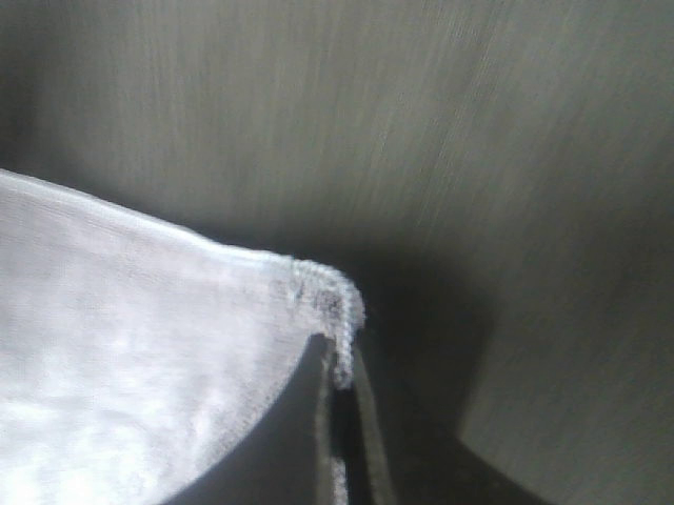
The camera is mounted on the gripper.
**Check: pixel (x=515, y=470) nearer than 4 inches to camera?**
No

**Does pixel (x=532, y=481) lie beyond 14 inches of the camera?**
No

